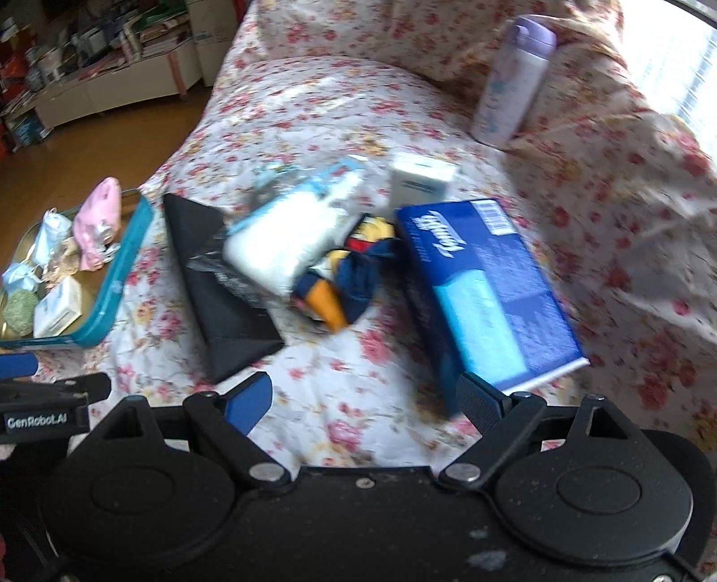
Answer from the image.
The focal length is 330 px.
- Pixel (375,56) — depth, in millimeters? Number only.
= 594
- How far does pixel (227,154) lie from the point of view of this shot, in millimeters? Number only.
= 388
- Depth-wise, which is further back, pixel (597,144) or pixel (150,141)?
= pixel (150,141)
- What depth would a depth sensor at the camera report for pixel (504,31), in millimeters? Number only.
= 314
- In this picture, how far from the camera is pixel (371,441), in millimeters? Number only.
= 222
